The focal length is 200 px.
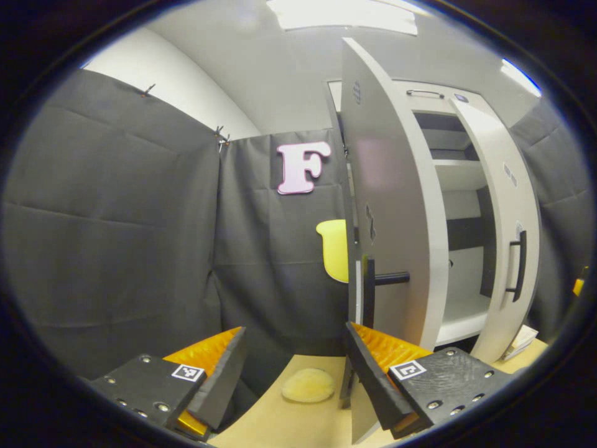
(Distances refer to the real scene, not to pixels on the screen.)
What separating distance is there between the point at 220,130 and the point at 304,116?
81.13 inches

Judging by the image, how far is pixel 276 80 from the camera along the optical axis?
1830 mm

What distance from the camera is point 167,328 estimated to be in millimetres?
565

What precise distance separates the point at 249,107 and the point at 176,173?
232.0 centimetres

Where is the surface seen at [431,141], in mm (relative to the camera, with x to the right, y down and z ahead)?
(445, -314, 503)

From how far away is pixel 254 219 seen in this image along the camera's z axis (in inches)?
38.76

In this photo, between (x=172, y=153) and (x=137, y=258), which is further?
(x=172, y=153)

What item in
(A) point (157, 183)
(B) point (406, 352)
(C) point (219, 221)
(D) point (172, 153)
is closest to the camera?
(B) point (406, 352)

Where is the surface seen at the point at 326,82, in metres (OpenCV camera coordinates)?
(0.081, -0.458, 0.427)

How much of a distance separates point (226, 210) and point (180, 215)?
0.269m

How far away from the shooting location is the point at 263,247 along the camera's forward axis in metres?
0.933

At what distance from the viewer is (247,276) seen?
90.4 cm

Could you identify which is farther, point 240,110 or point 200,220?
point 240,110

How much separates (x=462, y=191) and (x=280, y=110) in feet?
9.394

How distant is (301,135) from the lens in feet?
3.679

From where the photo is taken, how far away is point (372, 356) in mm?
84

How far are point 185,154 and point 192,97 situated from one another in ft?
3.549

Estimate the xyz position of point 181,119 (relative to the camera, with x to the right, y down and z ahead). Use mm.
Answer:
(-653, -669, 829)

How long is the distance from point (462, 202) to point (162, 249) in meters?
1.193

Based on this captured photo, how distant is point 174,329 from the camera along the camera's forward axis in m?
0.593

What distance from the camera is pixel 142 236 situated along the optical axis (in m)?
0.589

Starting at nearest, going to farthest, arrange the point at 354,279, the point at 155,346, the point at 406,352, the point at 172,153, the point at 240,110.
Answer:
the point at 406,352 < the point at 354,279 < the point at 155,346 < the point at 172,153 < the point at 240,110

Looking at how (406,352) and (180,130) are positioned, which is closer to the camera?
(406,352)
